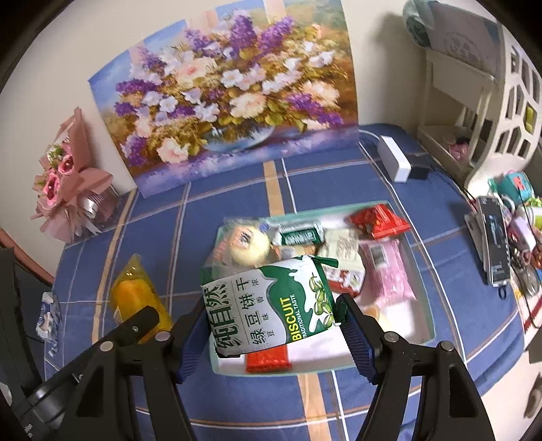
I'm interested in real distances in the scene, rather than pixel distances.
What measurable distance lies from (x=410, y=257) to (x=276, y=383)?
25.4 cm

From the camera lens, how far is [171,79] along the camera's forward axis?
0.296 meters

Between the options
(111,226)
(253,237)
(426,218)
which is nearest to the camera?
(253,237)

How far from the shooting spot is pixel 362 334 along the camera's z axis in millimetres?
73

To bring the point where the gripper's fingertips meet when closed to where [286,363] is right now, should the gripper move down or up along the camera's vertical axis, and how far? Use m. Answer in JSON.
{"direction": "down", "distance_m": 0.120}

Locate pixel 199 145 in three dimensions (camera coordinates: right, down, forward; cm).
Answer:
(-17.0, -21.3, 41.6)

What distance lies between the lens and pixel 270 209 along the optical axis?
380mm

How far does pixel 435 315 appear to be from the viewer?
220 mm

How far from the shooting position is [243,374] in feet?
0.704

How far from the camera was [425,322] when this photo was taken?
210mm

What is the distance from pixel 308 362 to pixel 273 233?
183mm

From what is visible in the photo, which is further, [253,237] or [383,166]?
[383,166]

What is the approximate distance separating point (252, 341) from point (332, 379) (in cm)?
19.8

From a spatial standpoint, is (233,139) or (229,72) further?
(233,139)

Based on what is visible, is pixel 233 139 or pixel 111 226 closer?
pixel 233 139

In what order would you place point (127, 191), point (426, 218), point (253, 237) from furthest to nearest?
point (127, 191) > point (426, 218) > point (253, 237)

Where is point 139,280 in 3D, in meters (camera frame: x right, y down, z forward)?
(-0.133, 0.041, 0.171)

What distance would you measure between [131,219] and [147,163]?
0.512ft

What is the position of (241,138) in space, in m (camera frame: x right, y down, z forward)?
(-0.072, -0.220, 0.418)

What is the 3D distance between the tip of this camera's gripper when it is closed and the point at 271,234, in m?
0.171

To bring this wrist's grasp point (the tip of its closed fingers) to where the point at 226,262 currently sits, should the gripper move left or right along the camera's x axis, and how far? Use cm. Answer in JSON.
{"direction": "left", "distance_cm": 6.3}

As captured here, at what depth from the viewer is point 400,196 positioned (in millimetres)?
341

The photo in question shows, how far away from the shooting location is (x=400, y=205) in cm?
33.2

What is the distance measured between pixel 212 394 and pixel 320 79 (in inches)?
23.00

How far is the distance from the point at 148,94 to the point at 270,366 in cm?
54.9

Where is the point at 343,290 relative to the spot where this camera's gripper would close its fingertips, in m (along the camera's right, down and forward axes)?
(0.089, 0.031, 0.124)

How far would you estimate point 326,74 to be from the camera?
0.319 meters
